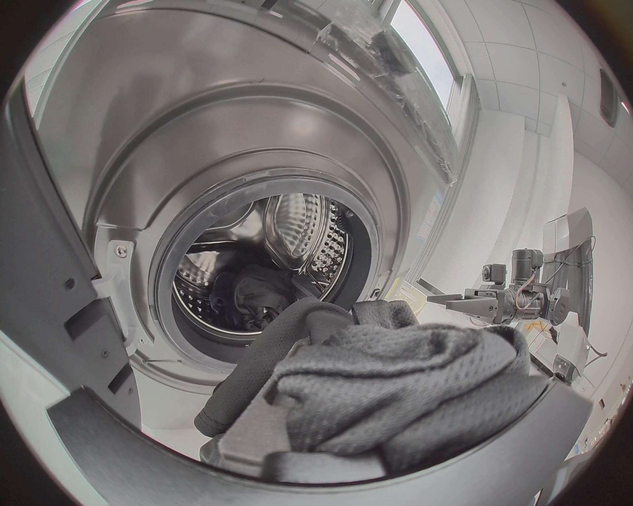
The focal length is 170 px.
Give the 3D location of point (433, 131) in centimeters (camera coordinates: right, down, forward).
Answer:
(17.3, -17.8, 18.7)

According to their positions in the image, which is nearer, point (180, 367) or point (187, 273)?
point (180, 367)

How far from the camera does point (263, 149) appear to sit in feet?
0.39

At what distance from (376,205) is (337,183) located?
7.6cm

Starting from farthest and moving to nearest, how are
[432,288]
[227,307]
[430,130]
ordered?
[432,288] > [227,307] > [430,130]

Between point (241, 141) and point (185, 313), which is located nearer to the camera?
point (241, 141)

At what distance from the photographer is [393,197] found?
22.2 centimetres

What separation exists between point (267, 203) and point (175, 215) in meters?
0.32

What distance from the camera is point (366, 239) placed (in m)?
0.25

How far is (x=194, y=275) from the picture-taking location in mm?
415

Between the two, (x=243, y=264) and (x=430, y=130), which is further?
(x=243, y=264)

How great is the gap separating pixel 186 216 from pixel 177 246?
0.03 meters

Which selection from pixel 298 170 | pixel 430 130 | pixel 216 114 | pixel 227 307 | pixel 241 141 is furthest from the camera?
pixel 227 307

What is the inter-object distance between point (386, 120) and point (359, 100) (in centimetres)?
4.2

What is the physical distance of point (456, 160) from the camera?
27.0 cm

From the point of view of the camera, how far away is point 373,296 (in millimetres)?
329

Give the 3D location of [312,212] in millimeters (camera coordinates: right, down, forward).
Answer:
(-10, -126, 535)

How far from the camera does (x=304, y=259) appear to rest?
602mm

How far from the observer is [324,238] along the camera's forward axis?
1.857ft

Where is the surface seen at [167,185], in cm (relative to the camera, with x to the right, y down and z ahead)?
(-10.7, -4.8, 9.4)

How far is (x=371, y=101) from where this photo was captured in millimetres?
130

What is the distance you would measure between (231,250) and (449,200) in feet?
7.14

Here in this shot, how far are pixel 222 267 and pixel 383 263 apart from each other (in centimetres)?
41.3
